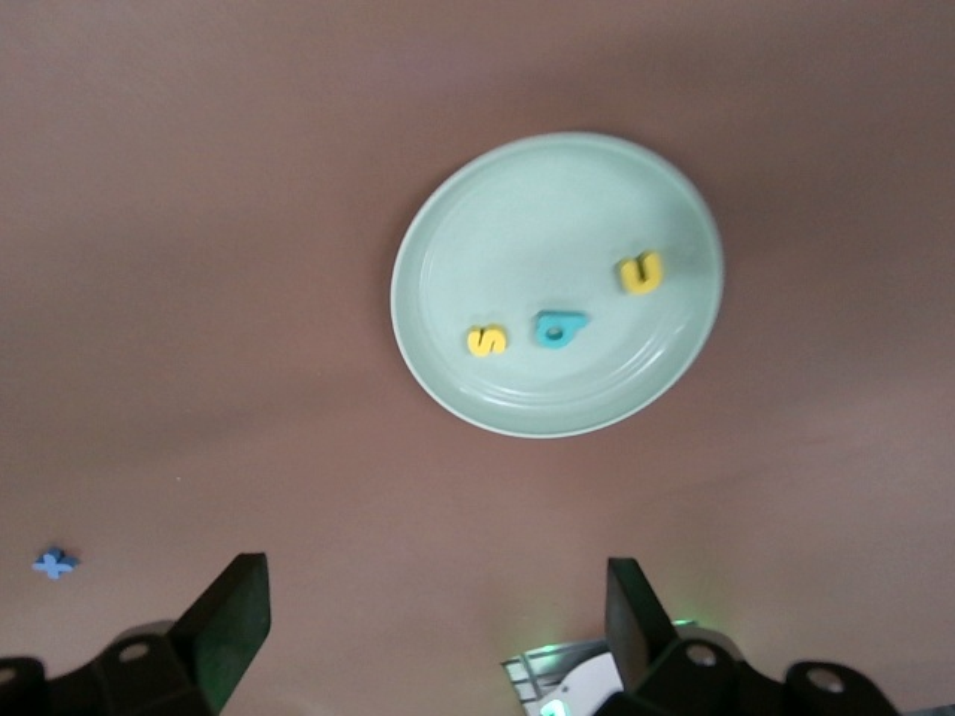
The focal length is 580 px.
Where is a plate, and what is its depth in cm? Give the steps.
Position in the image: (518, 242)
Opposite edges: (392, 297), (722, 272)
Apparent size = √((722 - 392)² + (297 - 272)²) = 331 px
Actual size ≈ 19.5 cm
Depth = focal length · actual size / apparent size = 580 · 19.5 / 331 = 34.2 cm
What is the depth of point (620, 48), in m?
0.30
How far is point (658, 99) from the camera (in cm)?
31.3
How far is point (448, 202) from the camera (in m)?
0.32
